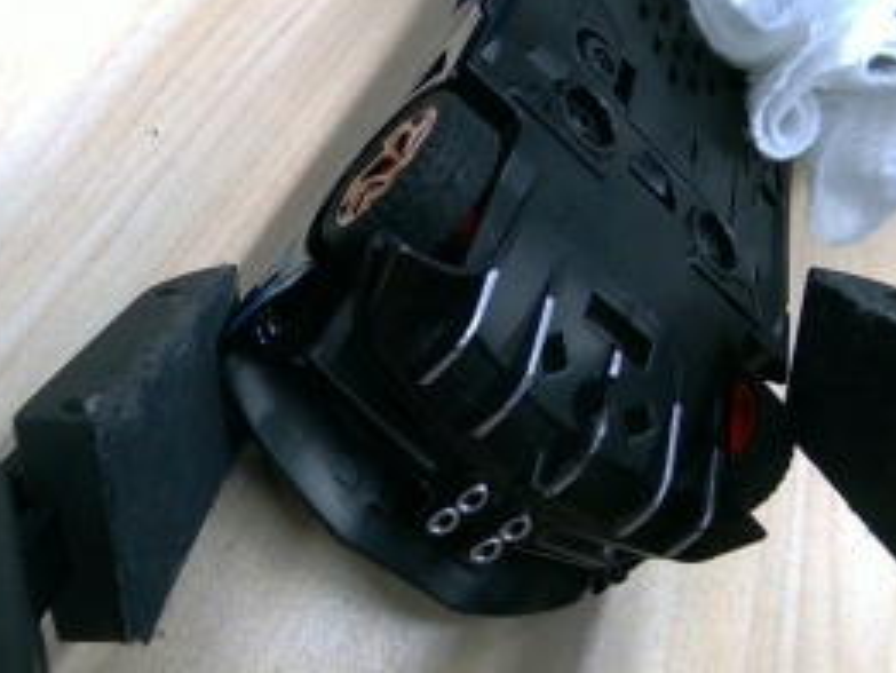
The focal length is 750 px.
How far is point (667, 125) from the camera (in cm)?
9.8
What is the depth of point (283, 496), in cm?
10.1
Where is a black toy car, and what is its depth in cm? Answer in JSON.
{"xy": [509, 355], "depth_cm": 7.2}
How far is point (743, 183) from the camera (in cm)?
10.3
